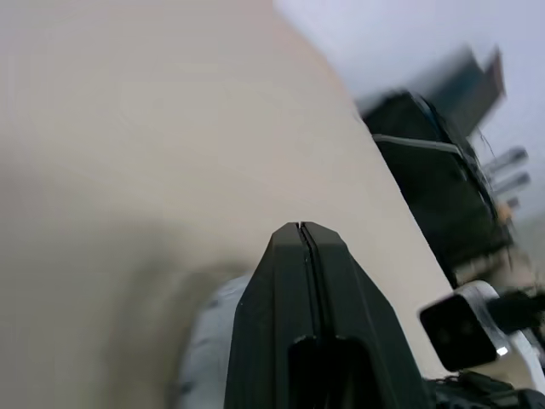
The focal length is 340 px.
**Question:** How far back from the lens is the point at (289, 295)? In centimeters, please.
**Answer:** The camera is 6.3 cm from the point at (289, 295).

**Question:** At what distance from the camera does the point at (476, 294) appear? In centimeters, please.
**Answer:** Approximately 20.4 cm.

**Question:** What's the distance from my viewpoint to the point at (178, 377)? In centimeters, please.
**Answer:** That's 14.4 cm.

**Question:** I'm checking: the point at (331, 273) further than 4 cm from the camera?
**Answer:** yes

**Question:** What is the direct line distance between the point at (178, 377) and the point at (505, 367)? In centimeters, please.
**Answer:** Somewhere around 17.9 cm.

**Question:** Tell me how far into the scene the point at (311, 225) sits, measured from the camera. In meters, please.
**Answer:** It's roughly 0.090 m from the lens.

